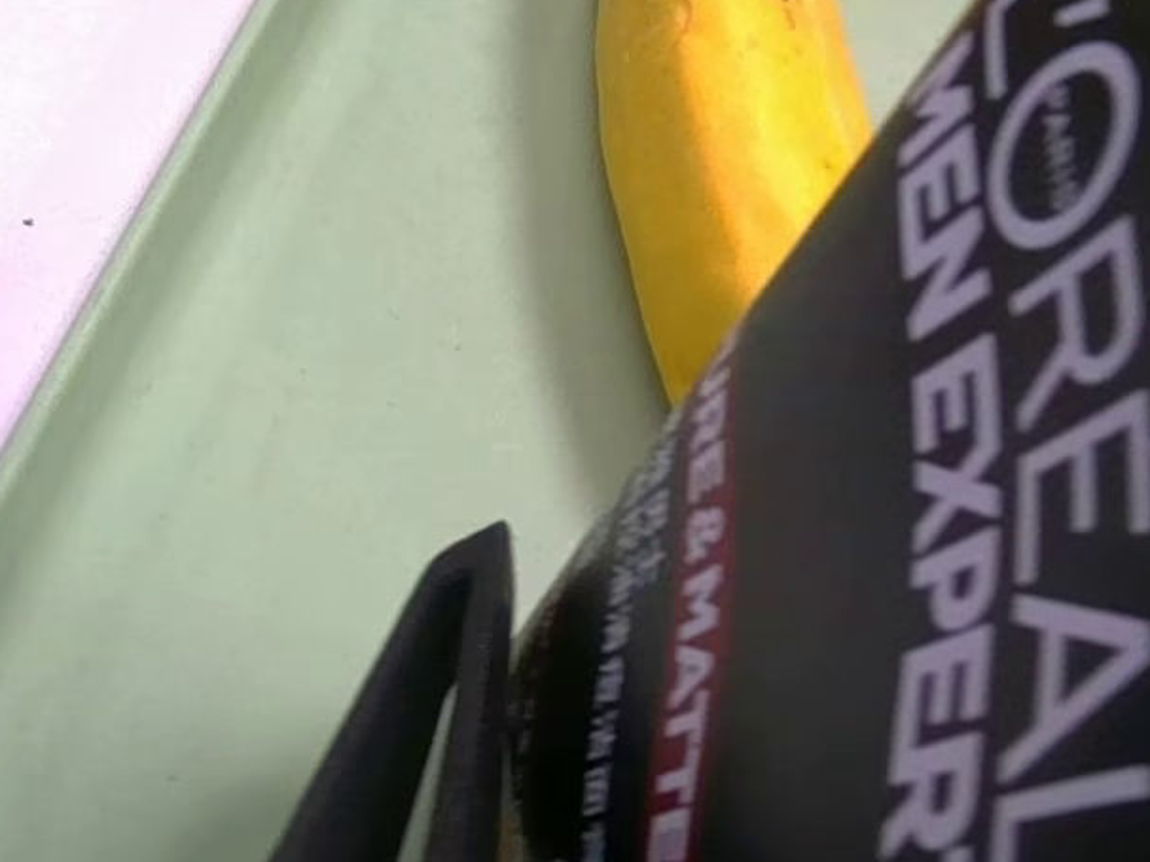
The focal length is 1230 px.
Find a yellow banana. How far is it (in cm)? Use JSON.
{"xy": [724, 65], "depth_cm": 16.9}
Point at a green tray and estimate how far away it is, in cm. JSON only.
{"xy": [353, 377], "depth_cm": 18.2}
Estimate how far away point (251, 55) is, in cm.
19.2
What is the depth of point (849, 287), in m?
0.070
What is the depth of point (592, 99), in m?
0.211
